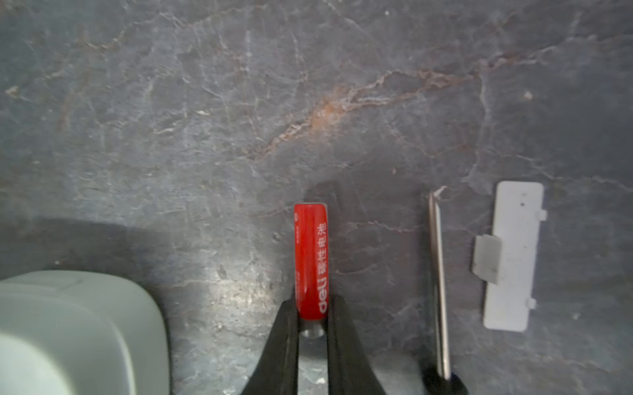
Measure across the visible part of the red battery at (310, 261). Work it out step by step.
True size ≈ 1.3 cm
Opposite edges: (295, 261), (328, 261)
Apparent size = 328 - 295 = 33 px
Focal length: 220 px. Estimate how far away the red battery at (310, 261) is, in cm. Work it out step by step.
Distance from the camera = focal length · true size / apparent size = 220 · 1.3 / 33 = 8.7 cm
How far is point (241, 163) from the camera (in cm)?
9.8
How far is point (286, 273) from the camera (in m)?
0.10
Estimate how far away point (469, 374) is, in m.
0.10
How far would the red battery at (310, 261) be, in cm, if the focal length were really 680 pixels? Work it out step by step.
Distance from the camera = focal length · true size / apparent size = 680 · 1.3 / 33 = 26.8 cm
